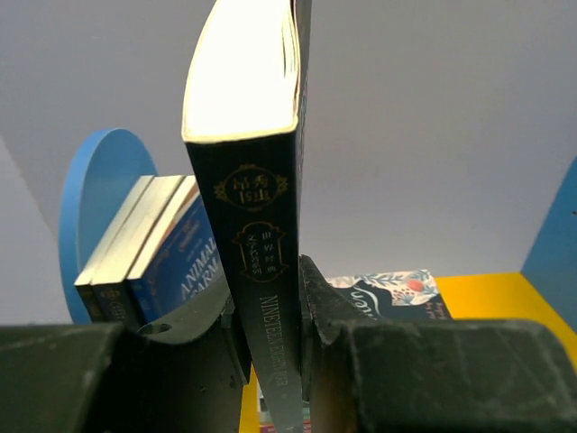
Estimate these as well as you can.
Identify whichever of the surface at (169, 97) and the surface at (338, 308) lies farther from the camera. Return JSON. Answer: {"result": "surface at (169, 97)"}
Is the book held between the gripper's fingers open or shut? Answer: The book held by the gripper is shut.
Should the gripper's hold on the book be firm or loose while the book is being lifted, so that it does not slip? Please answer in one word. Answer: Firm
which one is more distant the surface at (90, 167) or the book seen at (248, 136)
Return JSON. Answer: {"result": "surface at (90, 167)"}
What is the direct line distance between the book seen at (248, 136) and the surface at (338, 308) in centimeters? Round it. Return JSON. Answer: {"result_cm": 5}
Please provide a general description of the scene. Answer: A dark book with gold lettering on its spine is held between the black fingers of a gripper. Behind it, other books lean against a blue support with a rounded top on the left, and another book with a decorated cover lies on a yellow surface. A plain grey wall forms the background.
